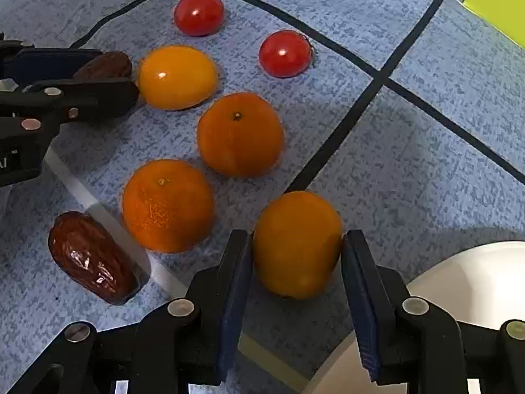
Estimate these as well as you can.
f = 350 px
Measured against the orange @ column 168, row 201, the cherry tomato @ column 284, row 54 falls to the right in the image.
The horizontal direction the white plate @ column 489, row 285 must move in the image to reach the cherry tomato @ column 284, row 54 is left.
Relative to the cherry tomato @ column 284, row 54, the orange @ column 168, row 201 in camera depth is closer.
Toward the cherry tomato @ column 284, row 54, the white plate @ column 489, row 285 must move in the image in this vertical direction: up.
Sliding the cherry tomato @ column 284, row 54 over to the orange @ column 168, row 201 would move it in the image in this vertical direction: down.
